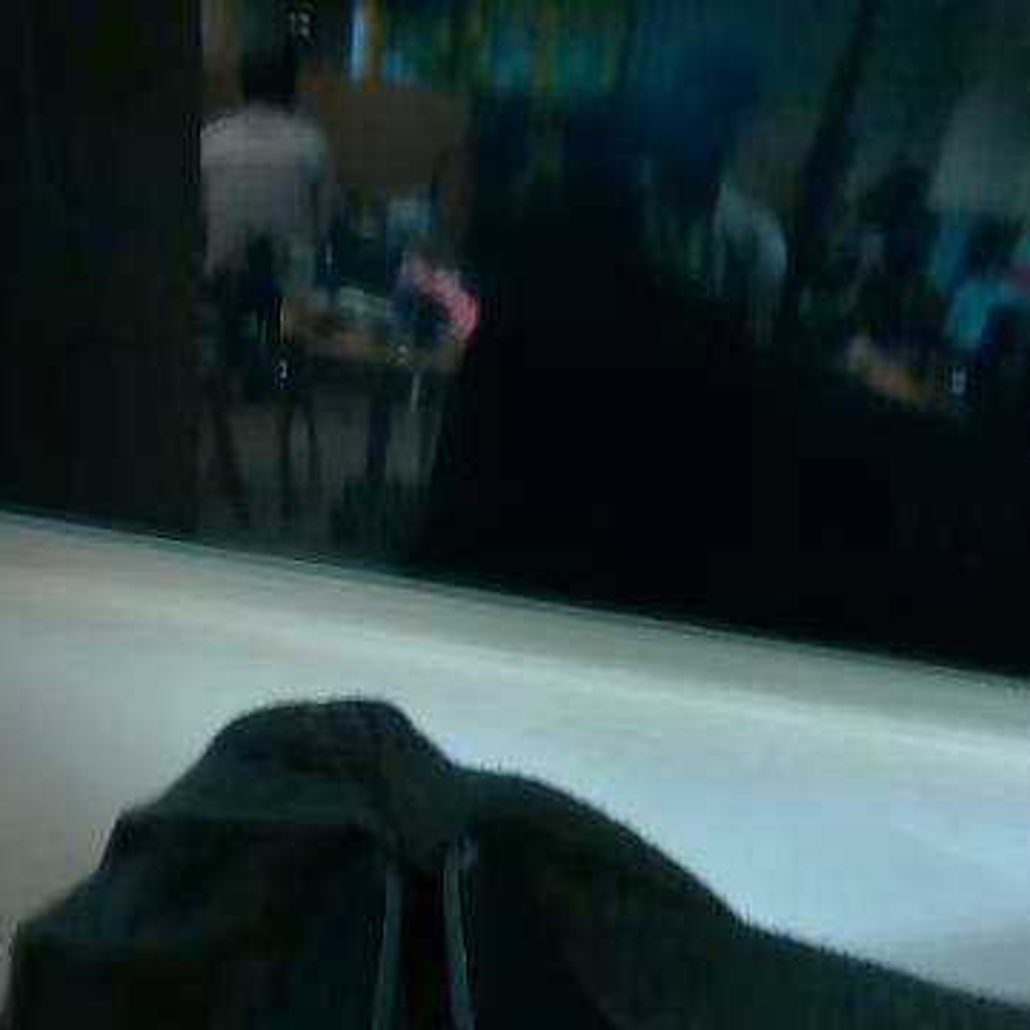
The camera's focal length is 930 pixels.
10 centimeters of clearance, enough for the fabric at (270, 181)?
yes
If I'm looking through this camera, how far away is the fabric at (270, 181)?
It's 0.438 meters away.
